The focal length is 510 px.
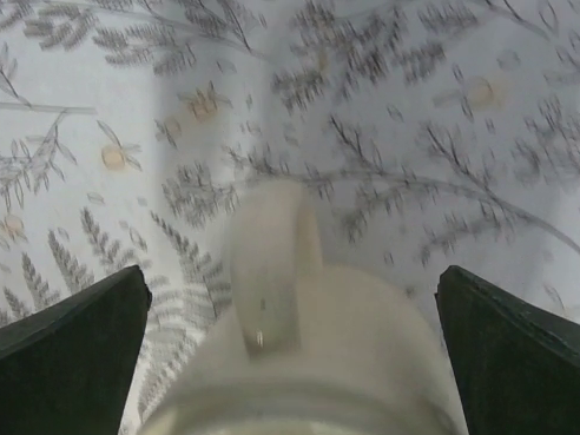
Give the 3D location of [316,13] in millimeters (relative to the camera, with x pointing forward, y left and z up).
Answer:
(168, -9, 68)

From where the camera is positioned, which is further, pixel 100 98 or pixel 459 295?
pixel 100 98

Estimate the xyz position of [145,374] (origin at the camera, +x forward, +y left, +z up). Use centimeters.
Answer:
(22.7, 6.4, -7.0)

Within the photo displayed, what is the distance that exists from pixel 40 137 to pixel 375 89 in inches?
5.06

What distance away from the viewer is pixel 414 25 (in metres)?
0.17

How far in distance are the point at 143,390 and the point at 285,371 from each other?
0.14 m

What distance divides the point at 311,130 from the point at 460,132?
0.168 feet

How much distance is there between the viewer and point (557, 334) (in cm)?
9.1

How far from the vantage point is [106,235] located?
20.7cm

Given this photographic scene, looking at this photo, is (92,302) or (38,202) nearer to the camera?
(92,302)

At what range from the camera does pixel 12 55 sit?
0.19 m

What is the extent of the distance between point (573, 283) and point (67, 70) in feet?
0.66

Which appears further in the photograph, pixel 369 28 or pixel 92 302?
pixel 369 28

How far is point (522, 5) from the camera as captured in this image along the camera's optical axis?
0.16m

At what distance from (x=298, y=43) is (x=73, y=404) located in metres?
0.13

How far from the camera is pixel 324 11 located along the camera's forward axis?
0.550ft

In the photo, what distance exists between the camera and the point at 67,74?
0.19 metres

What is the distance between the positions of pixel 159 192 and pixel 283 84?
64mm

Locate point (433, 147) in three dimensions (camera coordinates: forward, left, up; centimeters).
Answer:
(17.7, -5.0, 2.4)

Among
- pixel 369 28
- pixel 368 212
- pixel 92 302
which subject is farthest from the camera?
pixel 368 212

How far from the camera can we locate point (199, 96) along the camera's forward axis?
0.18 metres

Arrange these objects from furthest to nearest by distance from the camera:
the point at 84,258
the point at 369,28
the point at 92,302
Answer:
1. the point at 84,258
2. the point at 369,28
3. the point at 92,302

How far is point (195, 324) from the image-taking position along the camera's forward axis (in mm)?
215
